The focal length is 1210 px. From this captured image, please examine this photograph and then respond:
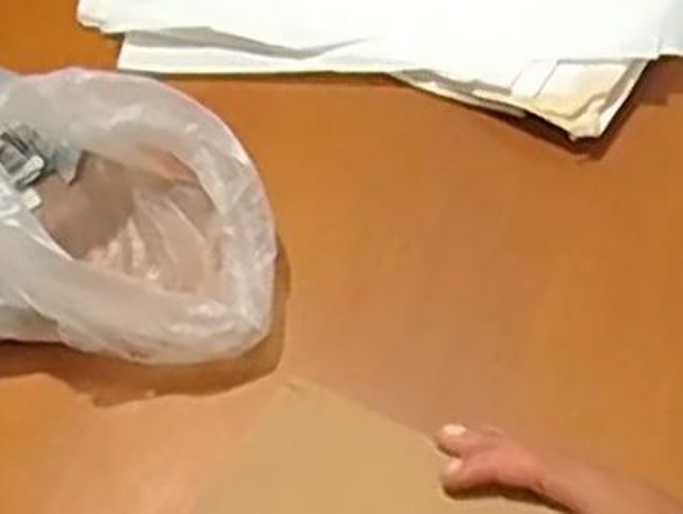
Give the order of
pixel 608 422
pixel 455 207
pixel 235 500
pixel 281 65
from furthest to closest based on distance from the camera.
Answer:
1. pixel 281 65
2. pixel 455 207
3. pixel 608 422
4. pixel 235 500

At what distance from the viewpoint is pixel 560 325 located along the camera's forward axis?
0.619m

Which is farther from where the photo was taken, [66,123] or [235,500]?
[66,123]

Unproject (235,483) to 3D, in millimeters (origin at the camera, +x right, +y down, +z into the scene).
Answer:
(-42, 90, 488)

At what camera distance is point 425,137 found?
680mm

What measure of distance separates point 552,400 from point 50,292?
9.83 inches

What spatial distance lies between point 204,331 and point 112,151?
0.130 metres

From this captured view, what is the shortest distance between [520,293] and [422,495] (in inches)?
7.55

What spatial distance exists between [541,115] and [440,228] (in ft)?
0.289

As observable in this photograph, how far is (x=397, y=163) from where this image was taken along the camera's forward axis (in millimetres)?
673

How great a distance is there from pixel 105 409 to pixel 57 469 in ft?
0.120

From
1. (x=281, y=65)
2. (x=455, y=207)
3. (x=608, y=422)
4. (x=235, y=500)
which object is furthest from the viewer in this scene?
(x=281, y=65)

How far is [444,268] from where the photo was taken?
63.7cm

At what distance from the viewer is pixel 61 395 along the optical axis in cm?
62.1

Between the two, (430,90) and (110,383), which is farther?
(430,90)

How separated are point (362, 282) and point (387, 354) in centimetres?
4.6

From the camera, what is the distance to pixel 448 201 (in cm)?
66.0

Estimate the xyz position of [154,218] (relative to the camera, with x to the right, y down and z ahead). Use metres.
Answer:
(-0.102, -0.021, 0.661)

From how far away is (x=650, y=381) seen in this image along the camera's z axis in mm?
602

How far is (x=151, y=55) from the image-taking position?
73.1 cm

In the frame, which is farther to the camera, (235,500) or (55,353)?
(55,353)

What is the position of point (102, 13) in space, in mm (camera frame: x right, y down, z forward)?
(-148, -151, 746)

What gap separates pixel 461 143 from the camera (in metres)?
0.677
